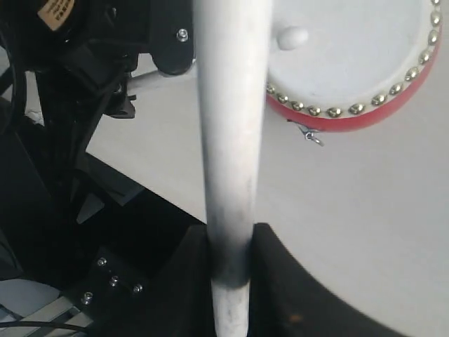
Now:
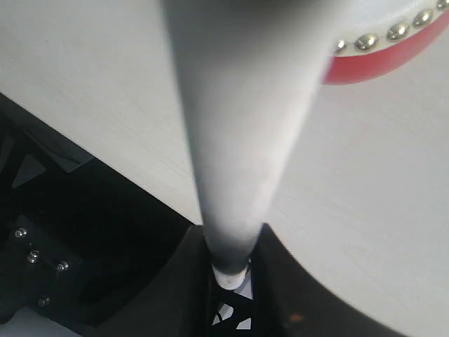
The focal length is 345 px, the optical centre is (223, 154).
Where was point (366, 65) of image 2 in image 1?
[359, 122]
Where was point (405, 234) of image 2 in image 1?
[413, 243]
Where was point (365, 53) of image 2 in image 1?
[357, 116]
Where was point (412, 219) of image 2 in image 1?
[418, 230]
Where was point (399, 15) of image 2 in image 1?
[377, 89]
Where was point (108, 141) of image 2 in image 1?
[157, 178]
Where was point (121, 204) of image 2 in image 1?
[170, 230]
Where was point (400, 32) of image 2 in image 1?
[381, 100]
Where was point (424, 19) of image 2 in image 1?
[397, 89]
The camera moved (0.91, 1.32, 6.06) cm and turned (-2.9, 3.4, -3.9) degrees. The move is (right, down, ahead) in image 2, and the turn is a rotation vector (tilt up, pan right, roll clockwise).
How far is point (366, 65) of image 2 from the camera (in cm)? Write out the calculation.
Match in image 1: (359, 122)
Lens distortion: small
Corrected for the turn = (359, 122) rotated by (2.9, -3.4, 3.9) degrees = (339, 114)
Parallax in y = 114 - 65 = 49 px
Pixels from centre = 114 - 154 = -40 px
Depth = (focal length * move down - pixels from centre * move ahead) / parallax = (345 * 1.32 - (-40) * 6.06) / 49 = (455.4 - (-242.4)) / 49 = 697.8 / 49 = 14.2 cm
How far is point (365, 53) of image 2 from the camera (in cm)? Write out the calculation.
Match in image 1: (357, 116)
Lens distortion: small
Corrected for the turn = (357, 116) rotated by (2.9, -3.4, 3.9) degrees = (337, 108)
Parallax in y = 108 - 53 = 55 px
Pixels from centre = 108 - 154 = -46 px
Depth = (focal length * move down - pixels from centre * move ahead) / parallax = (345 * 1.32 - (-46) * 6.06) / 55 = (455.4 - (-278.76)) / 55 = 734.16 / 55 = 13.3 cm
